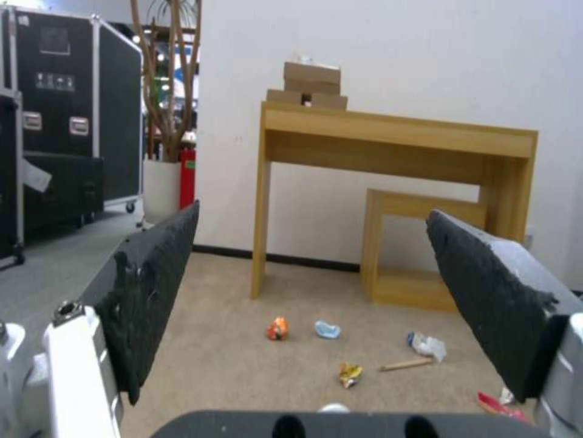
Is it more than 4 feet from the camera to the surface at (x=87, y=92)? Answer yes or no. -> Yes
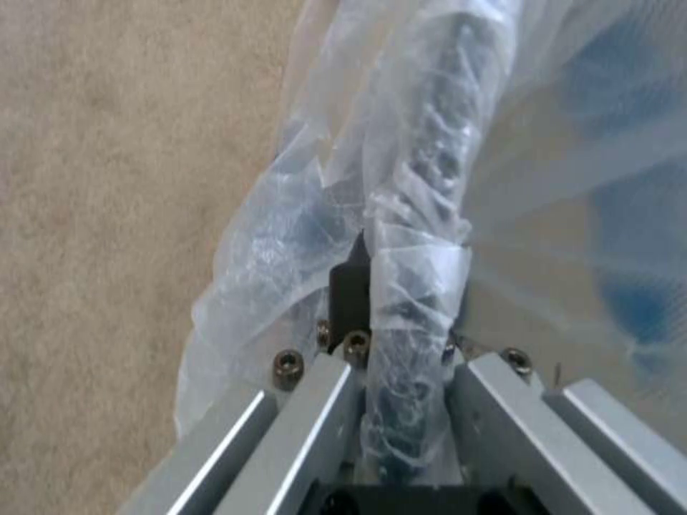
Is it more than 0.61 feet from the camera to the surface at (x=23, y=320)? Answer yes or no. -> Yes
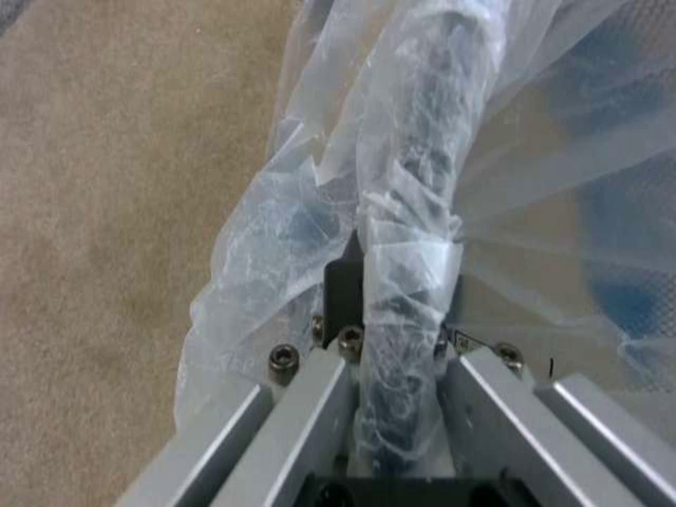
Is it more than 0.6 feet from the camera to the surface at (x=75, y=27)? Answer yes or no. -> Yes
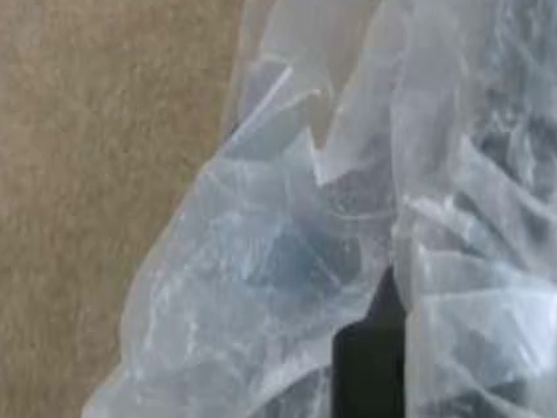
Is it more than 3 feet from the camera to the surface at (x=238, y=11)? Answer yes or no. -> No
